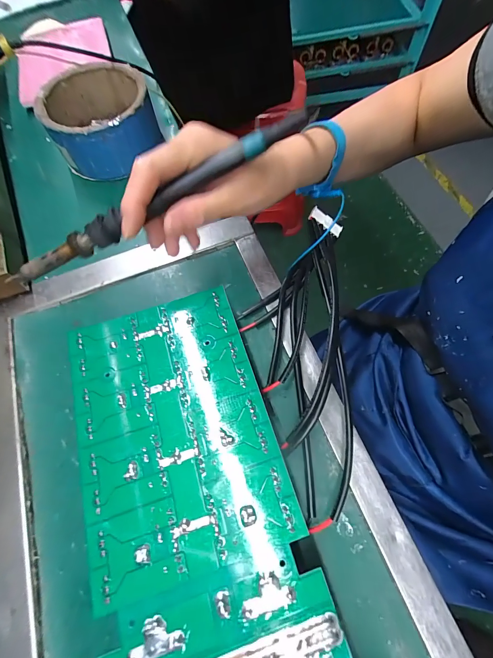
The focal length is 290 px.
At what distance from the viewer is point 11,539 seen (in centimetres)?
22.1

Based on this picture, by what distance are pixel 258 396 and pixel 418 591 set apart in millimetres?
170

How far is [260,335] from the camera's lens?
28.1 centimetres

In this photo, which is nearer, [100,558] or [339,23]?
[100,558]

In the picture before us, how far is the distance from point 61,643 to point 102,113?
54.8 centimetres

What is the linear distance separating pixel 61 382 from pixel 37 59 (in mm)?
393

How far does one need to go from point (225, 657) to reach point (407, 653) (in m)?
0.129

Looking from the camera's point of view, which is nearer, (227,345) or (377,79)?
(227,345)

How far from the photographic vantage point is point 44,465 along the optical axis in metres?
0.246

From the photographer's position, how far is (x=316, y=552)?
0.706ft

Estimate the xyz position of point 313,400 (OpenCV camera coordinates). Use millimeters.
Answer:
(51, 54, 223)

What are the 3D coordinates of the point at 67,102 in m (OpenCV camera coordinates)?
(-0.225, -0.284, 0.368)

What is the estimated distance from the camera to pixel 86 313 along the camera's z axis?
0.984 ft

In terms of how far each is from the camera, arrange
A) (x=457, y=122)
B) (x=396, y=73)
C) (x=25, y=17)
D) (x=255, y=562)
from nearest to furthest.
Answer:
1. (x=255, y=562)
2. (x=457, y=122)
3. (x=25, y=17)
4. (x=396, y=73)

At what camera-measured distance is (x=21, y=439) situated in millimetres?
252

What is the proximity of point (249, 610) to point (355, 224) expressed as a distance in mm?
1341

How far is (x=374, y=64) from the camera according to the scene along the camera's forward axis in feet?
4.437

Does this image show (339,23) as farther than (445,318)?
Yes

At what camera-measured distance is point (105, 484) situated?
19.0 centimetres

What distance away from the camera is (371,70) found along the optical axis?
136.8 centimetres

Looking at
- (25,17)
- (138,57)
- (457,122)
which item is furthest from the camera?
(25,17)

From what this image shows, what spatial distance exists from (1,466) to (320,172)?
378mm

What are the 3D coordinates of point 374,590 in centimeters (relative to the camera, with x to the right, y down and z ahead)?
(9.0, 18.4, 20.7)
